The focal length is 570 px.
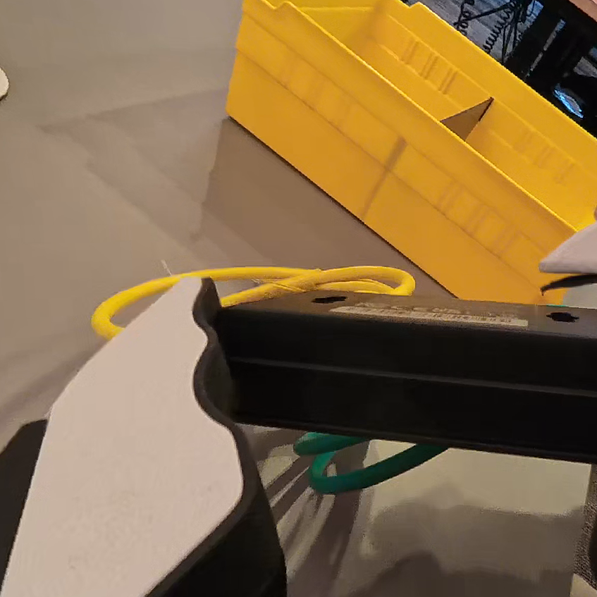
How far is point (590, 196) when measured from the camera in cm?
48.3

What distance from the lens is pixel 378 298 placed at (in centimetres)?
13.1

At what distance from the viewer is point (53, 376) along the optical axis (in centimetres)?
26.5

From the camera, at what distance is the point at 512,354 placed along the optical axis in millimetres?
103

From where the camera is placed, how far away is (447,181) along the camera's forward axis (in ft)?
1.179

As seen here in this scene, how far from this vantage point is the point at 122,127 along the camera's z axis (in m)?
0.401

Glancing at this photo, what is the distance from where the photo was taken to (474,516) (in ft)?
0.911

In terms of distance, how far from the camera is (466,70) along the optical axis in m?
0.511

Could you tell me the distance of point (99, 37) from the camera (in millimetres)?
465
